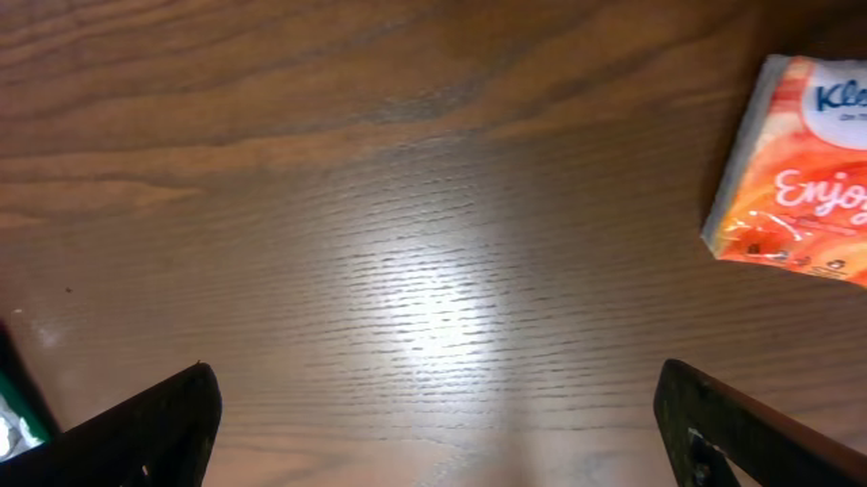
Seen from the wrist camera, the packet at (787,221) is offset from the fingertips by 5 in right.
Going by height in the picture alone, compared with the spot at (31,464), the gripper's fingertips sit higher.
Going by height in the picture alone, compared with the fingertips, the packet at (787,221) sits higher.
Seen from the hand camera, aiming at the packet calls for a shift up.
